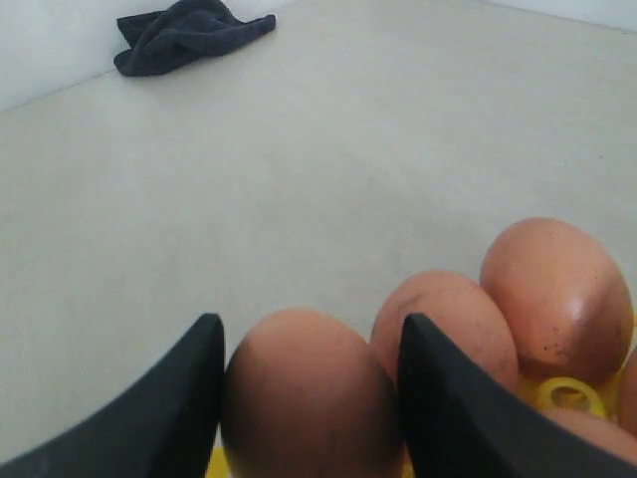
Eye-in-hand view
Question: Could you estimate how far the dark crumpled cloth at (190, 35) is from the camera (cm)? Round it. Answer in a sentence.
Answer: Along the camera's viewing axis, the dark crumpled cloth at (190, 35) is 59 centimetres out.

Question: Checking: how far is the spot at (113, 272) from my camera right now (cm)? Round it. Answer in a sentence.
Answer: The spot at (113, 272) has a depth from the camera of 31 centimetres.

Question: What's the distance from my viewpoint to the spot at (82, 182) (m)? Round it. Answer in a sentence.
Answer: From where the picture was taken, the spot at (82, 182) is about 0.42 metres away.

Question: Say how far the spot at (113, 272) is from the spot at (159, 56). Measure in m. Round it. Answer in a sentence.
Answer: The segment joining the spot at (113, 272) and the spot at (159, 56) has a length of 0.37 metres.

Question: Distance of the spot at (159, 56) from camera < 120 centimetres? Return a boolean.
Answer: True

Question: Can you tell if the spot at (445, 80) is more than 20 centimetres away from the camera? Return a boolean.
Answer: True

